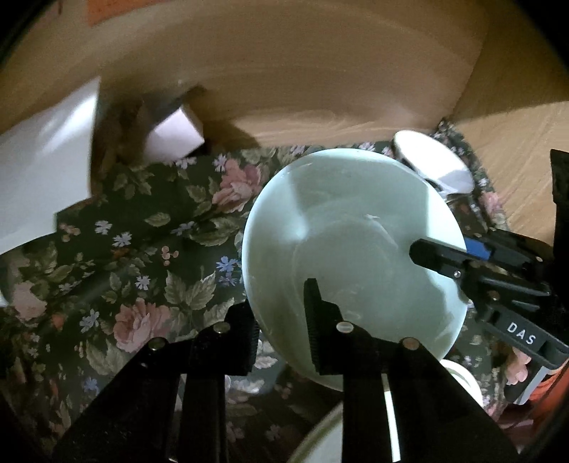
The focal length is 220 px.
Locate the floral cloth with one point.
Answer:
[142,249]

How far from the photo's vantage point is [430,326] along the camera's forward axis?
10.9cm

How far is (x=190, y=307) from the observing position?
6.14 inches

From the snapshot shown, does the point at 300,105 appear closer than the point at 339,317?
No

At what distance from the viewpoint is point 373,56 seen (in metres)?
0.180

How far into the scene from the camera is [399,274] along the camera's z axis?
0.147m

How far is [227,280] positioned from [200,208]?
6.2cm

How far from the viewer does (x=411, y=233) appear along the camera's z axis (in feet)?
0.484

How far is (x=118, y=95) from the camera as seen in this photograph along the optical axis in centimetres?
13.0

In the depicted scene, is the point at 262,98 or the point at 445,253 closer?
the point at 445,253

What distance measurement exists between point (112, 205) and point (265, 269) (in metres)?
0.106

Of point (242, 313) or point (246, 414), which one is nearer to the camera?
point (242, 313)

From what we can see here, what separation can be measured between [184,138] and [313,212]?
10.9 cm

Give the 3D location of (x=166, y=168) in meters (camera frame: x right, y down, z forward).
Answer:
(-0.081, -0.042, 0.132)

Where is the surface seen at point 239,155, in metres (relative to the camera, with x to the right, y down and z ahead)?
(-0.039, -0.065, 0.181)

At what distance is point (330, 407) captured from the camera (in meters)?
0.123

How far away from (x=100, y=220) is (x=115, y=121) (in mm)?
86

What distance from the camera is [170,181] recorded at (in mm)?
136
